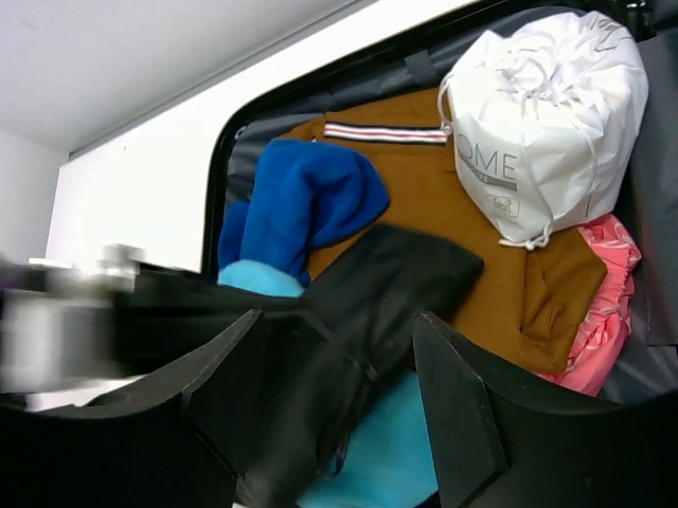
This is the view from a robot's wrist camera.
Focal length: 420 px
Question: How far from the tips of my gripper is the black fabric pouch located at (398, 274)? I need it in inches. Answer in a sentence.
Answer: The gap between the jaw tips and the black fabric pouch located at (398, 274) is about 6.9 inches.

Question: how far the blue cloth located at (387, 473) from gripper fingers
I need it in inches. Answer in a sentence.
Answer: Measured at the fingertips, my distance to the blue cloth located at (387, 473) is 8.1 inches.

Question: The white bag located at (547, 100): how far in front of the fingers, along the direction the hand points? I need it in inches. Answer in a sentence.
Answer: In the pointing direction, the distance still to close between the jaws and the white bag is 6.3 inches.

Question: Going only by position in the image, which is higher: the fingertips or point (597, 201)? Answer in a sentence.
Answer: Point (597, 201) is higher in the image.

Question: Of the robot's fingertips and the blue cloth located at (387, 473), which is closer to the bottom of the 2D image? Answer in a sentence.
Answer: The blue cloth located at (387, 473) is closer to the bottom edge than the robot's fingertips.

